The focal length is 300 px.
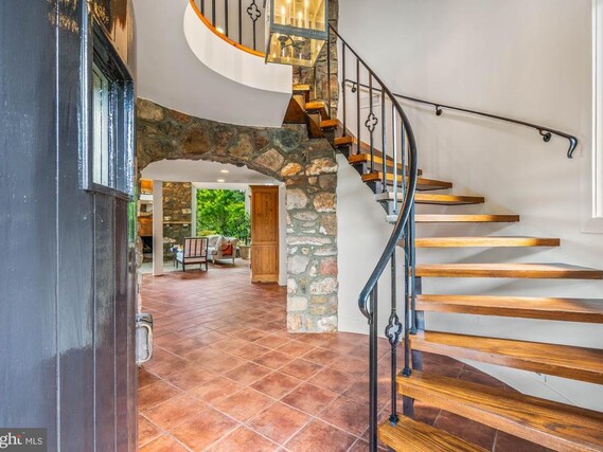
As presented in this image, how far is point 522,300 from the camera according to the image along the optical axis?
1.56 meters

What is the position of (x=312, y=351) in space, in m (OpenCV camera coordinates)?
(0.10, 1.16, 2.79)

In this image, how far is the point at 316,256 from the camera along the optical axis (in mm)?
3266

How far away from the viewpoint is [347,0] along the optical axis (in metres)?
3.48

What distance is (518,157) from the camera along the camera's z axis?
7.01 ft

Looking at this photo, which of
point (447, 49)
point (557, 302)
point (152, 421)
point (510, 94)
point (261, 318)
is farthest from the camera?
point (261, 318)

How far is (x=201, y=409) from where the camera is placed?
1.97 meters

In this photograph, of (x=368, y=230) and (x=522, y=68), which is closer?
(x=522, y=68)

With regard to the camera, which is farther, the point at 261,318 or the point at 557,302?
the point at 261,318

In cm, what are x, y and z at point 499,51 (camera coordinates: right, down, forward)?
(154, -136, 231)

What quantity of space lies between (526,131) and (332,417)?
2317mm

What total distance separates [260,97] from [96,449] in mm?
2352

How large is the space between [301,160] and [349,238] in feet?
3.21

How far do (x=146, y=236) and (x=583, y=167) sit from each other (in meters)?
10.8

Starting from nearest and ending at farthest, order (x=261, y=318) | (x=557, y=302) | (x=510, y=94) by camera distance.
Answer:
(x=557, y=302) → (x=510, y=94) → (x=261, y=318)

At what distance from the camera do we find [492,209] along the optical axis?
234 centimetres

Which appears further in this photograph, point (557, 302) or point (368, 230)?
point (368, 230)

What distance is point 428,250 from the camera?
2766 millimetres

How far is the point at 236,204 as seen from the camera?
442 inches

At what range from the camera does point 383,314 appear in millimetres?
3122

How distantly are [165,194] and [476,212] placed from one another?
9637 millimetres

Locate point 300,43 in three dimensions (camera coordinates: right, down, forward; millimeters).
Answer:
(-4, -1119, 1868)

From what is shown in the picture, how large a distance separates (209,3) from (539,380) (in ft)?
15.8
